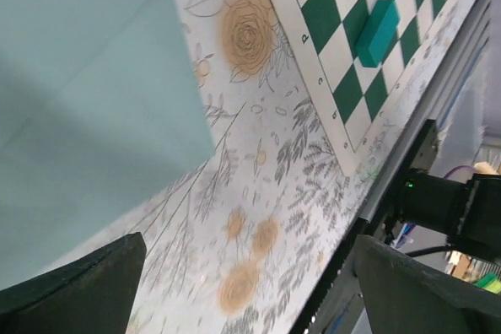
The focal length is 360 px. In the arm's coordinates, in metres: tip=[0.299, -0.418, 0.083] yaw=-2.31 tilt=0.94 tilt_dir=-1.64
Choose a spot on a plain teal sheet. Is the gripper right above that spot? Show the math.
Plain teal sheet: at (18, 117)
Spot straight below the gripper: (152, 202)
Gap right in the image ≈ -0.055 m
Gap up in the image ≈ 0.050 m
Image right, in the arm's axes = (cos(yaw), sin(yaw)) = (cos(-2.31), sin(-2.31)) = (-0.674, -0.739)
Image up, in the arm's axes = (-sin(yaw), cos(yaw)) = (0.739, -0.674)
Move = gap right × image right + gap up × image up = -0.055 × (-0.674, -0.739) + 0.050 × (0.739, -0.674) = (0.074, 0.007) m
Target = tip + move = (0.299, -0.418) + (0.074, 0.007) = (0.373, -0.411) m
Length of the move = √(0.074² + 0.007²) = 0.074 m
Lined up (within 0.02 m)? 0.074 ≥ 0.02, so no
